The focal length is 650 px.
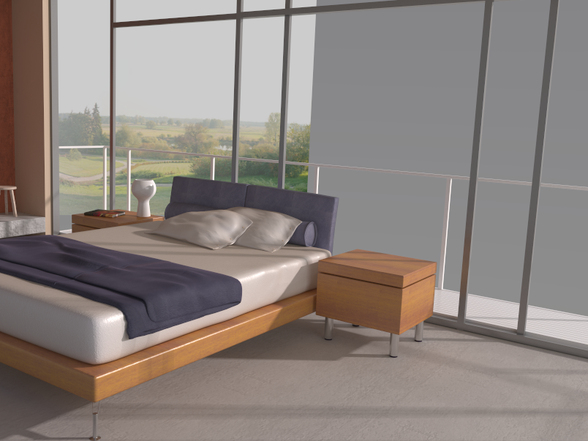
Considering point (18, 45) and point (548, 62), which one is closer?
point (548, 62)

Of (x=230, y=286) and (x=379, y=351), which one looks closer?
(x=230, y=286)

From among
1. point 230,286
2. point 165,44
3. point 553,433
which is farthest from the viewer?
point 165,44

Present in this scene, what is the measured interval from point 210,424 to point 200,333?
1.83 feet

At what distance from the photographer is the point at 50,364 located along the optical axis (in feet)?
10.2

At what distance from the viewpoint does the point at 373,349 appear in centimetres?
438

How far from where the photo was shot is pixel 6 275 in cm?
363

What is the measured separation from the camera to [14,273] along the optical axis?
362 centimetres

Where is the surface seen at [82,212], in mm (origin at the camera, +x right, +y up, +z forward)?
(-7854, 298, 23798)

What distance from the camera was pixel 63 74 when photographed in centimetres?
2285

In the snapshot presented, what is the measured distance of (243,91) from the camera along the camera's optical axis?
2483cm

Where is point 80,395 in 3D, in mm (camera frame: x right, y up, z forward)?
(-997, -817, 3003)

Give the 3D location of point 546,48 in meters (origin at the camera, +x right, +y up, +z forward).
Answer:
(1.69, 1.15, 4.39)

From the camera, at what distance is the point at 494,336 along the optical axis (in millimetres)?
4752

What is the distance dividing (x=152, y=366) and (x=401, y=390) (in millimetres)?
1436

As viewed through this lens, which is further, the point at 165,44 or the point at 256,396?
the point at 165,44

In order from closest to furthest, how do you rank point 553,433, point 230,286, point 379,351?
point 553,433 → point 230,286 → point 379,351

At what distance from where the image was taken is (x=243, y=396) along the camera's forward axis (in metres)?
3.54

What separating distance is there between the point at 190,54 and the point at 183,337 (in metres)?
21.9

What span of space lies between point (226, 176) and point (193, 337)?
21859 millimetres

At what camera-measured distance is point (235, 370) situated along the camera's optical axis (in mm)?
3901

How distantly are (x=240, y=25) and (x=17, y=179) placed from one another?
3.65 meters

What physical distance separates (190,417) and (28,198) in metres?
5.19
